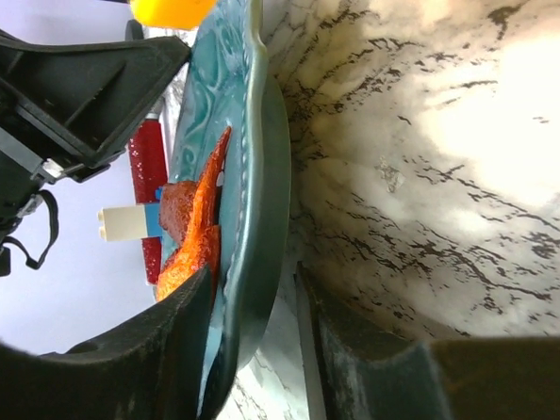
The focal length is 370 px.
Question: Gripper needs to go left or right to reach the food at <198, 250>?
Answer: The answer is left.

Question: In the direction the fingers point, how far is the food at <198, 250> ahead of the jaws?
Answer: 0.9 centimetres or so.

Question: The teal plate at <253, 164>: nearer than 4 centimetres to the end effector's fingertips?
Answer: no

